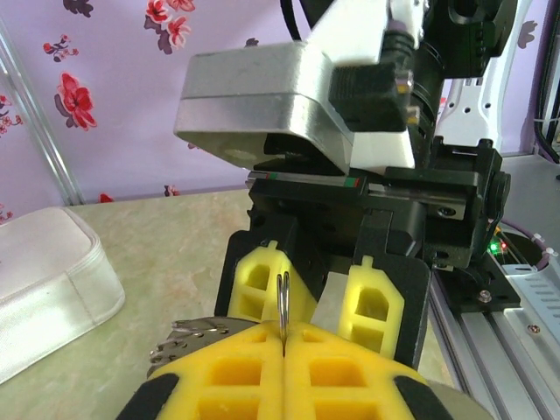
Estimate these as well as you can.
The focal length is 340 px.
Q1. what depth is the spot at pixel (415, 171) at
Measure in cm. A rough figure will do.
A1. 13 cm.

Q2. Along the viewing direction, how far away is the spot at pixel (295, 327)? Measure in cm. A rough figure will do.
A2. 8 cm.

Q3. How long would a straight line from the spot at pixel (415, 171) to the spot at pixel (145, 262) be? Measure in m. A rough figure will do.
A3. 0.50 m.

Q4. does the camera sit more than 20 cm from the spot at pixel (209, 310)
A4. Yes.

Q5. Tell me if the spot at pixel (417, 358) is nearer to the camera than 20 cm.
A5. Yes.

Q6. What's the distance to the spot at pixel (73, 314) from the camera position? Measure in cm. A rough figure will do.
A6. 40 cm.

